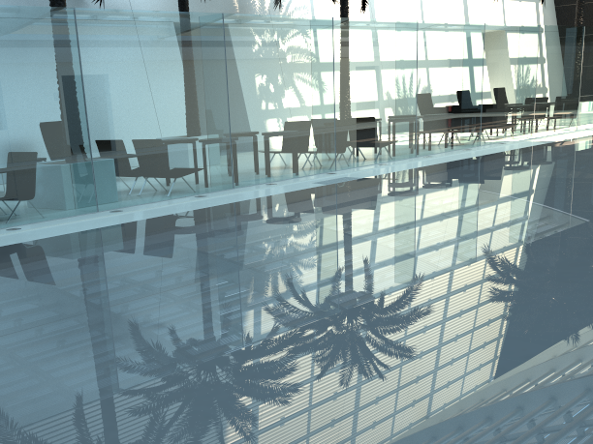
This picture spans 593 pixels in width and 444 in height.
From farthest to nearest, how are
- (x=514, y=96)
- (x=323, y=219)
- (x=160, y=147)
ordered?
(x=514, y=96) > (x=160, y=147) > (x=323, y=219)

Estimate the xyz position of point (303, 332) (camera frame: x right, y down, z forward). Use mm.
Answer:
(51, 724, 5609)

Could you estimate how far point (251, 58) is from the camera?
1456 centimetres

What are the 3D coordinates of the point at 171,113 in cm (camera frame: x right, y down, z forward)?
(-188, -158, 1324)

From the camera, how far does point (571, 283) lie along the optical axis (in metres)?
6.67

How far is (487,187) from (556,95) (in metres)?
11.8

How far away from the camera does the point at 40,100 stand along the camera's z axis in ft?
37.5

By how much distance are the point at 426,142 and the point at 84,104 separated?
9.04m

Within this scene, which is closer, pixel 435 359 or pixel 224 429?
pixel 224 429

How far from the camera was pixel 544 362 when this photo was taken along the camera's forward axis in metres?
4.77

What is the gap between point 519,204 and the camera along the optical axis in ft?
36.6

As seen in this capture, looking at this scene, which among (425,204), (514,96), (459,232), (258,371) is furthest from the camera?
(514,96)

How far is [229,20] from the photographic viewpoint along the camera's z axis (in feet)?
46.3

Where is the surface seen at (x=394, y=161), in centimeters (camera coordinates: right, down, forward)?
(200, -119, 1810)

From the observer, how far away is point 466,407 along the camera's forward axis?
411 centimetres

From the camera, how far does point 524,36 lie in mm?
22150

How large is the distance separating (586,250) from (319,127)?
8.61 m

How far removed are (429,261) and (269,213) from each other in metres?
4.08

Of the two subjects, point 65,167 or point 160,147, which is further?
point 160,147

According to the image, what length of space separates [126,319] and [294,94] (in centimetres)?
981

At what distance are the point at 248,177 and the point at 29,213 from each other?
4.35 m

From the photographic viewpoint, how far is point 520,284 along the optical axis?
6.71m

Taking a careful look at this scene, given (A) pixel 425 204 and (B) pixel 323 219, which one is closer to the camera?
(B) pixel 323 219
